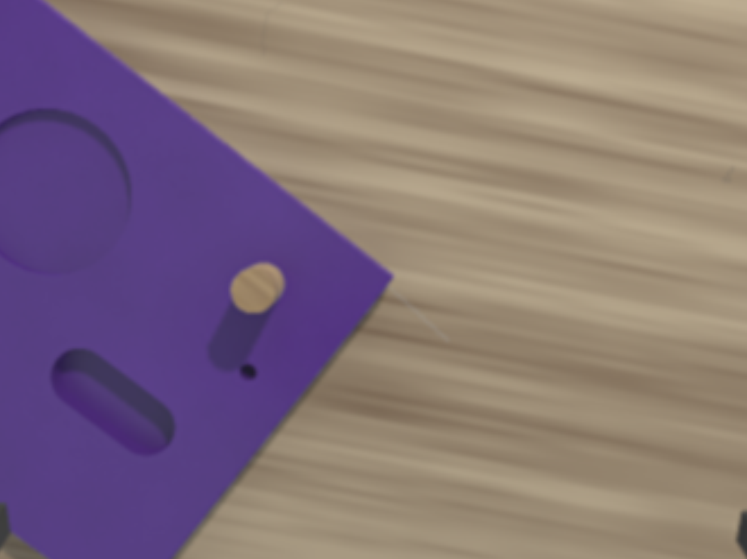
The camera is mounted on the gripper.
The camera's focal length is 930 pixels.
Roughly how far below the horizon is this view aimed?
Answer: 85 degrees
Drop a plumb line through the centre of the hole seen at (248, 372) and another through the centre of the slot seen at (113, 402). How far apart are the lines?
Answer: 34 millimeters
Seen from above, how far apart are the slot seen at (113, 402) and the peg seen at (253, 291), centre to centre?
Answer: 47 millimeters
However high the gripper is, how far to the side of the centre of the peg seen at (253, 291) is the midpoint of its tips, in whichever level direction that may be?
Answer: 36 millimeters
